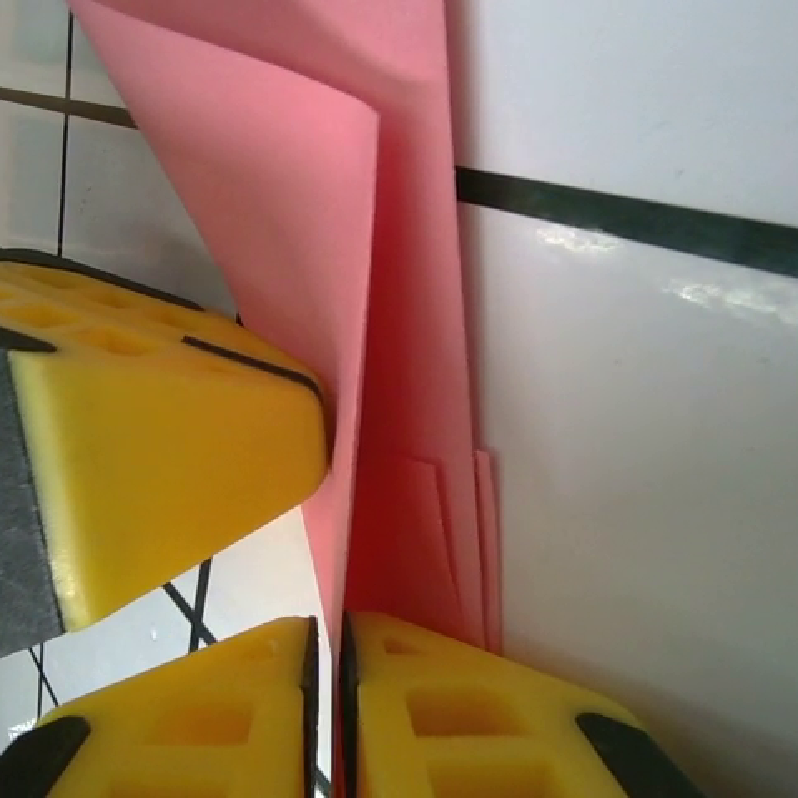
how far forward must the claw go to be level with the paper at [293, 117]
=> 1.1 in
